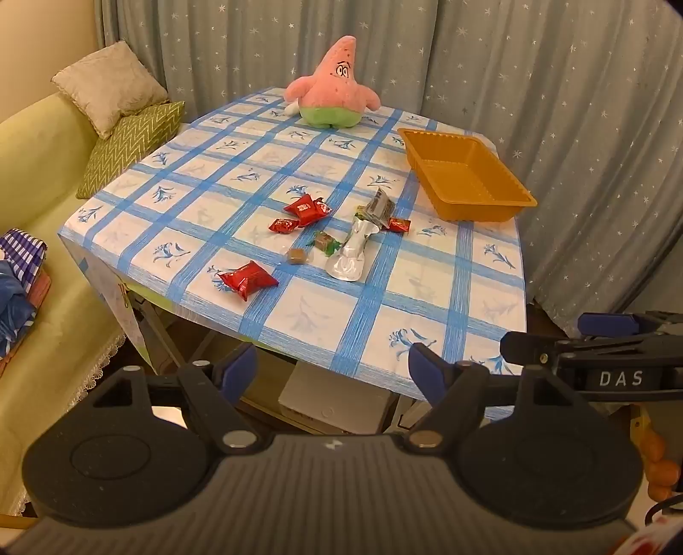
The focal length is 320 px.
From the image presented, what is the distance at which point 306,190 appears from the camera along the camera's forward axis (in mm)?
564

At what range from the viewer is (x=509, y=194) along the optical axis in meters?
0.56

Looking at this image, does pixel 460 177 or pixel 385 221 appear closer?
pixel 385 221

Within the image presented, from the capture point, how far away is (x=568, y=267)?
45.81 inches

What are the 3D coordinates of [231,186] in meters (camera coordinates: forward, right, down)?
(0.554, -0.187, -0.154)

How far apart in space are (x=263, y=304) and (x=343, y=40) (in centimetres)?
66.8

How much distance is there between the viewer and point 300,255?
0.43 metres

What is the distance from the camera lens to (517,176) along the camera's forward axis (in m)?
1.01

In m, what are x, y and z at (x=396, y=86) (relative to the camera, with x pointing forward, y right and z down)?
(0.887, 0.204, -0.590)

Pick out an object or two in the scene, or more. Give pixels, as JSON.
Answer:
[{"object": "sofa", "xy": [34, 179]}]

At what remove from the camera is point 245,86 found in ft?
3.60

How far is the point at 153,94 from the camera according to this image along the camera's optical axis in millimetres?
1121

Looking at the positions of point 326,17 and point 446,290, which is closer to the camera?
point 446,290

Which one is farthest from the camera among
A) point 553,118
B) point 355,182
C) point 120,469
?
point 553,118

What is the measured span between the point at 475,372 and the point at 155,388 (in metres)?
0.10

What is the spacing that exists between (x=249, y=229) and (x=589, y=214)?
1219 millimetres

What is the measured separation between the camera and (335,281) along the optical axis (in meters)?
0.42

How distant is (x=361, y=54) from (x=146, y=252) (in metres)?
0.97
